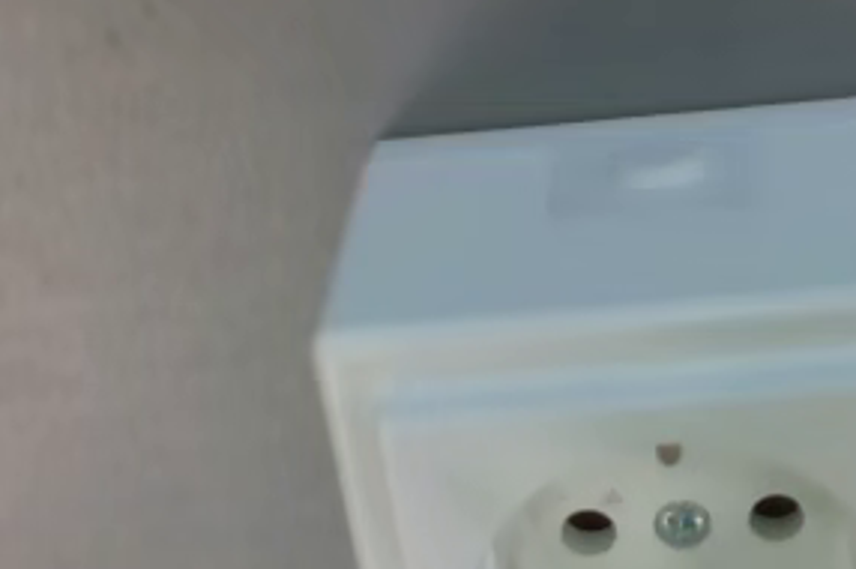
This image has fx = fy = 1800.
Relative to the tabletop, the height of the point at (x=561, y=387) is 5 cm.
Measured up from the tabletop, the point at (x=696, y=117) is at 0 cm.
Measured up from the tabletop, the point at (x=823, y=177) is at 2 cm.
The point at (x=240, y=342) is 0 cm above the tabletop.
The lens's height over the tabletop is 19 cm.
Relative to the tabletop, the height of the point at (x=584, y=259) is 3 cm.
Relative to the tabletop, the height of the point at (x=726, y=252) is 4 cm.
